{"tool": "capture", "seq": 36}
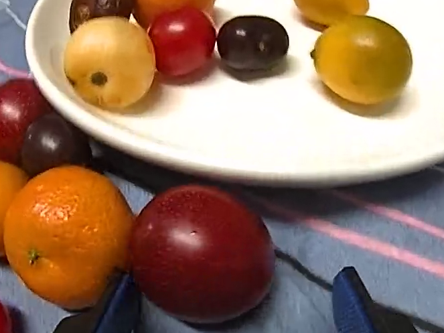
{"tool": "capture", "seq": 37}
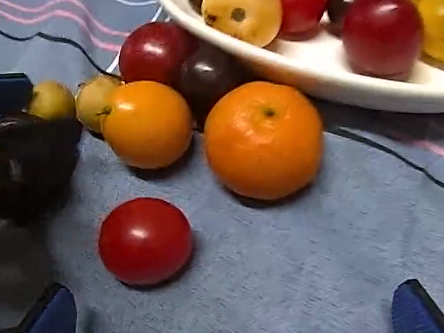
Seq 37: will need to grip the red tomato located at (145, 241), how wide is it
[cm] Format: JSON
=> {"answer_cm": 3.1}
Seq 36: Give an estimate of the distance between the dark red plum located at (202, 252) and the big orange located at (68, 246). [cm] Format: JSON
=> {"answer_cm": 3.9}
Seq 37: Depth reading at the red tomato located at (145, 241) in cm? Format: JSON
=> {"answer_cm": 12.2}
